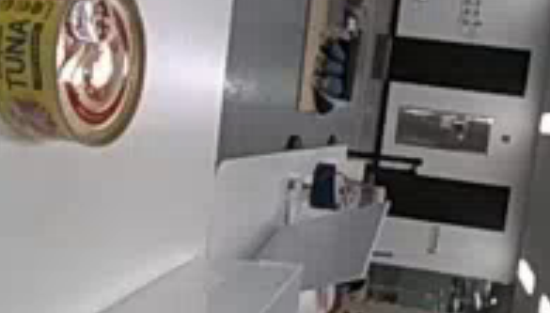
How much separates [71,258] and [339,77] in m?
4.821

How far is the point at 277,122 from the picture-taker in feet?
14.098

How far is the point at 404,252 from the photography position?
33.183ft

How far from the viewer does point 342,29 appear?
501.2 centimetres

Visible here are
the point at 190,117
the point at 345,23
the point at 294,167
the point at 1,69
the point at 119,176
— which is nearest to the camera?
the point at 1,69

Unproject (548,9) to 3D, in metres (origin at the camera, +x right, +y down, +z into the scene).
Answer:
(4.330, -2.341, 9.246)

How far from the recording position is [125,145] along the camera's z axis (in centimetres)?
40.3

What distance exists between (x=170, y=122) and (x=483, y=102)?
981.4cm

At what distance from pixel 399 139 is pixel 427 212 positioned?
4.330ft

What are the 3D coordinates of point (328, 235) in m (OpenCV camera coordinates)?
(0.100, 0.145, 1.110)

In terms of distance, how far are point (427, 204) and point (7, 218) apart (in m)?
10.066

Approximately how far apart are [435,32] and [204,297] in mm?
9957

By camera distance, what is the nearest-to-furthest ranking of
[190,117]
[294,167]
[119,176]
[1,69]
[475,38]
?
[1,69], [119,176], [190,117], [294,167], [475,38]

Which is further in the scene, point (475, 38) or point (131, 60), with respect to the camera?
point (475, 38)

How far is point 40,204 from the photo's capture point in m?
0.336

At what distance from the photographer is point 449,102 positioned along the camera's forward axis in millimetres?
9775

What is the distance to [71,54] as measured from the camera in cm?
26.8

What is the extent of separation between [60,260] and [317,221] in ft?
2.944

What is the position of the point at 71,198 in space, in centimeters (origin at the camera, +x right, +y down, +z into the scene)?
(-11.1, 2.4, 35.8)

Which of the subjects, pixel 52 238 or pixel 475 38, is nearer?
pixel 52 238

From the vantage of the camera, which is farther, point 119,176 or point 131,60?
point 119,176

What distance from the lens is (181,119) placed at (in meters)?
0.480

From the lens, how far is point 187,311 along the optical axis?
394 millimetres
